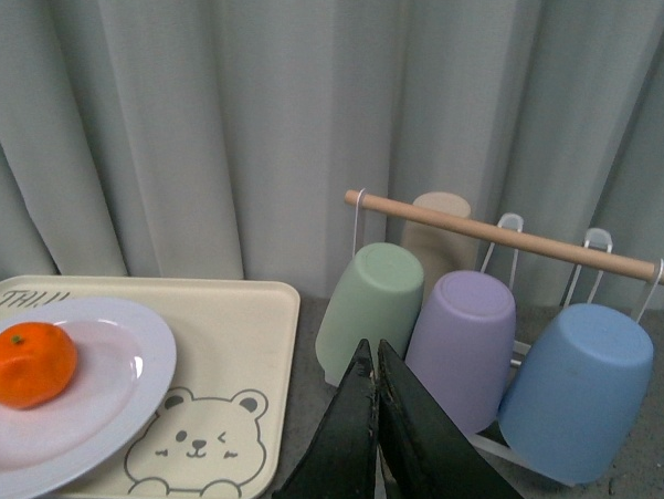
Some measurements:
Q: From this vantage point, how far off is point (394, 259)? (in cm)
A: 32.3 centimeters.
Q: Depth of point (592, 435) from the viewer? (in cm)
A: 26.6 centimeters.
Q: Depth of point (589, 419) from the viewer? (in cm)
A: 26.0 centimeters.
